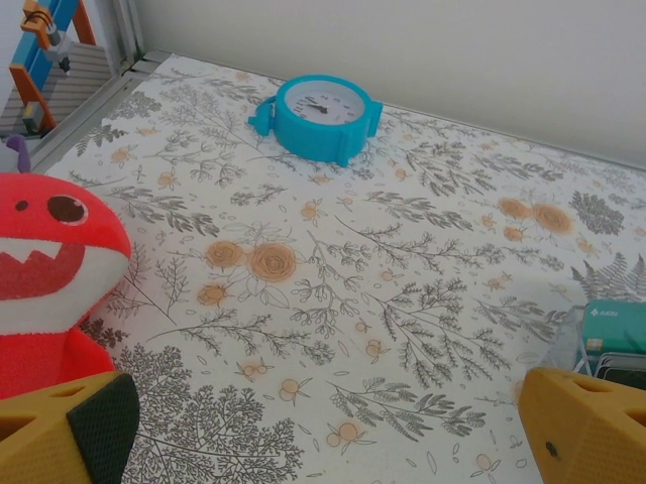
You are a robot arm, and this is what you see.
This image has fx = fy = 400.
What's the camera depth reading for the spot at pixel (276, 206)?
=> ~0.374 m
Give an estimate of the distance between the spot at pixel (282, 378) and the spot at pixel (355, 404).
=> ~0.053 m
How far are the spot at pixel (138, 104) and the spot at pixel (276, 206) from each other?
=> ~0.214 m
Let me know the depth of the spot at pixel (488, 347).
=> ~0.309 m
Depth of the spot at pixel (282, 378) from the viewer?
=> ~0.275 m
